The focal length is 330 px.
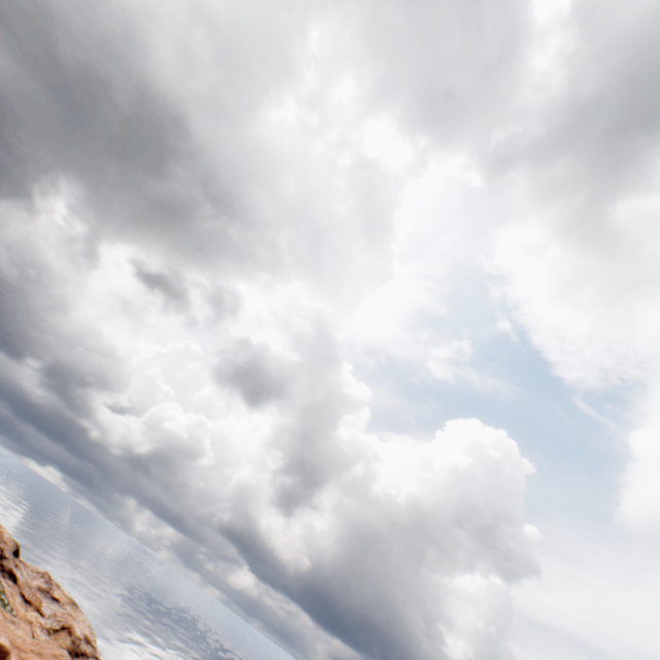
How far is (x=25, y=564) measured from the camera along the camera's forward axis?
39.5 meters

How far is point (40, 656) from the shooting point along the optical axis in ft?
99.5

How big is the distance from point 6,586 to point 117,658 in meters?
62.4

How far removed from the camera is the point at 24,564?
1549 inches

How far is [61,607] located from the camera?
133 feet

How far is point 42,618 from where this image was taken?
37.0m

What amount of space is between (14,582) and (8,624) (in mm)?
6862

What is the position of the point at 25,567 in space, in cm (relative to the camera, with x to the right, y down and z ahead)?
(-3630, 2832, 3931)

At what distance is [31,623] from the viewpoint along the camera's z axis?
34781 mm

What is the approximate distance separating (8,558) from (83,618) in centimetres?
1348

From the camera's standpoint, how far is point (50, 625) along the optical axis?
3738cm

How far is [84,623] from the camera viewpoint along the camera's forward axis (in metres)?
41.9

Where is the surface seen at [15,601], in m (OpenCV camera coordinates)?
(-33.60, 29.08, 35.31)

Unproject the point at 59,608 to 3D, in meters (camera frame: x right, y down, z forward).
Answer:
(-32.94, 33.94, 40.16)

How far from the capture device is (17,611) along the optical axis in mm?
34719
